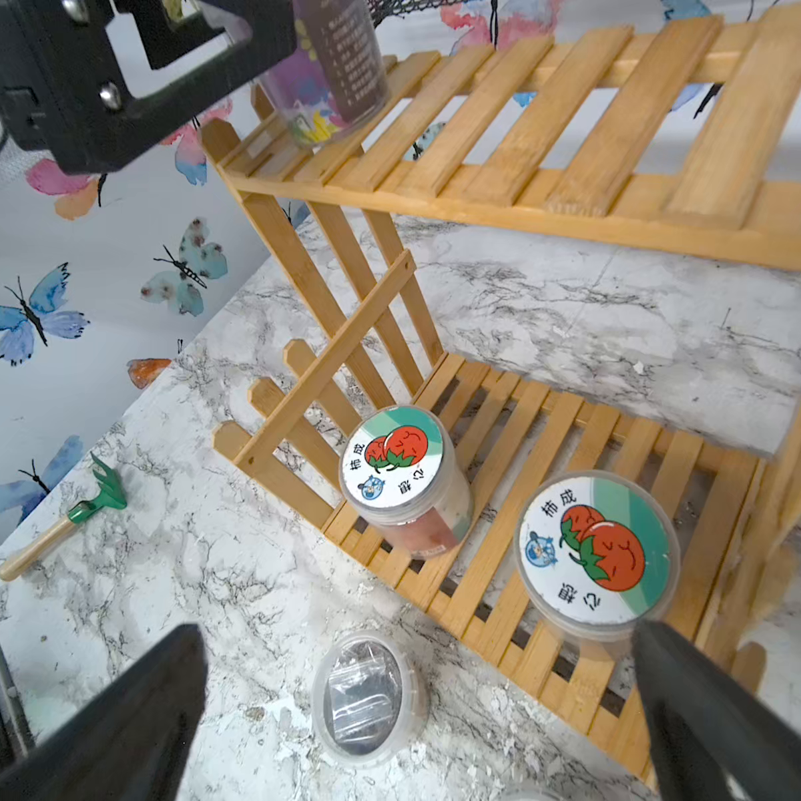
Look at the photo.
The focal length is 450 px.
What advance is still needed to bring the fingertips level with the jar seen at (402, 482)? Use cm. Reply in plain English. I'd say 18.5 cm.
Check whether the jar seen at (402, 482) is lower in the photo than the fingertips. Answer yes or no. No.
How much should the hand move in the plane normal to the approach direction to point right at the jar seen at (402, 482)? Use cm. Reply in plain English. Shift 0.6 cm left and 9.5 cm down.
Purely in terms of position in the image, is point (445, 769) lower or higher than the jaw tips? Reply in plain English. Point (445, 769) is lower in the image.
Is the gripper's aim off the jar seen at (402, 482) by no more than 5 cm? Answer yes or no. No
